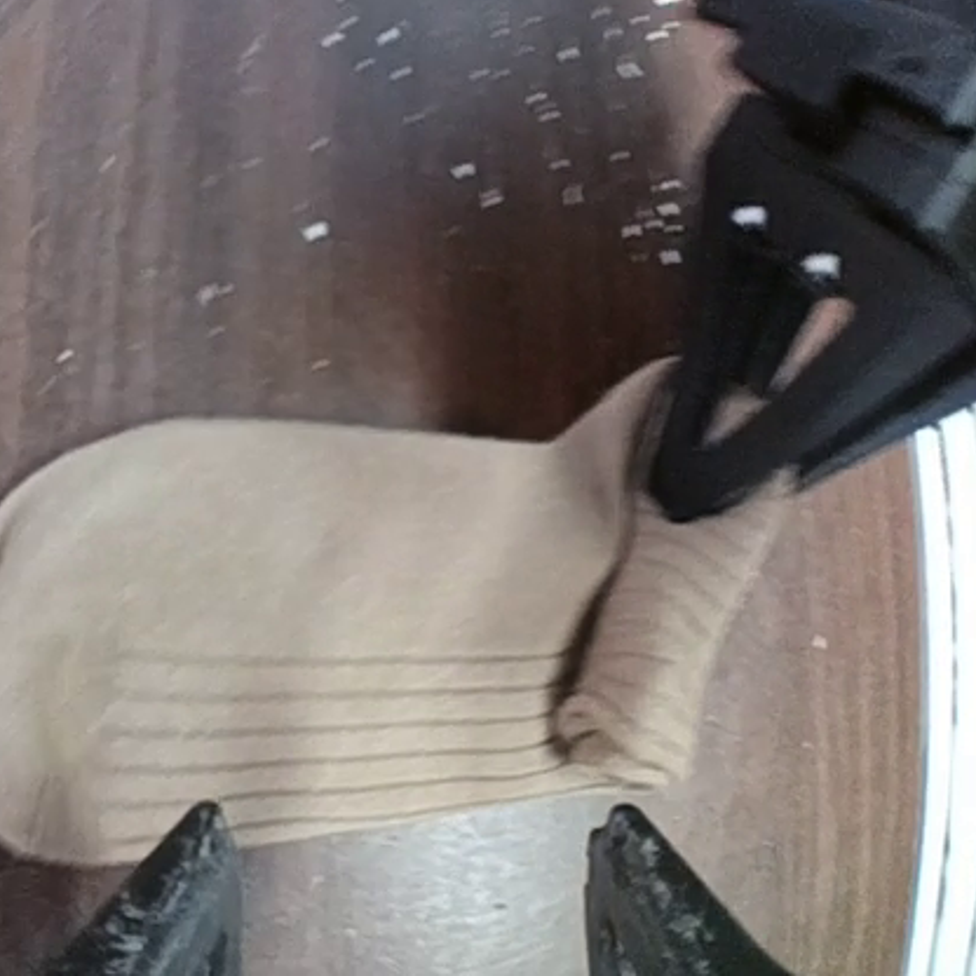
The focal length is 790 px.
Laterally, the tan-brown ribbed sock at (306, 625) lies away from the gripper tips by 0.020 m left.
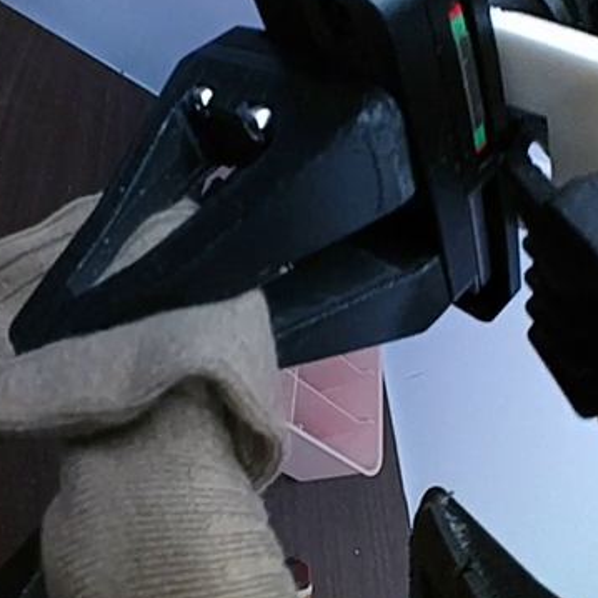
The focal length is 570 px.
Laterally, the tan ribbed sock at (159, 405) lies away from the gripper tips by 0.014 m left.
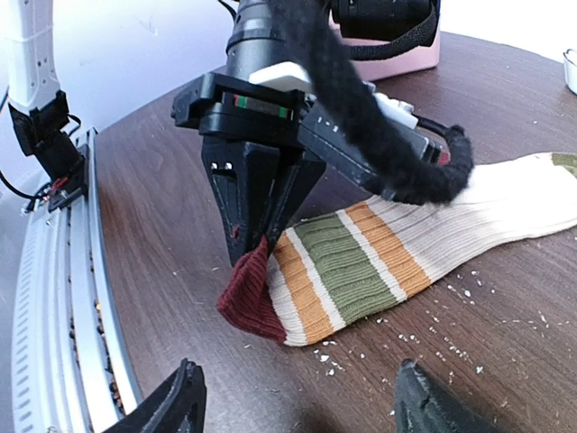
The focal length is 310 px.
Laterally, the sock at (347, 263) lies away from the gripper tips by 0.031 m right.
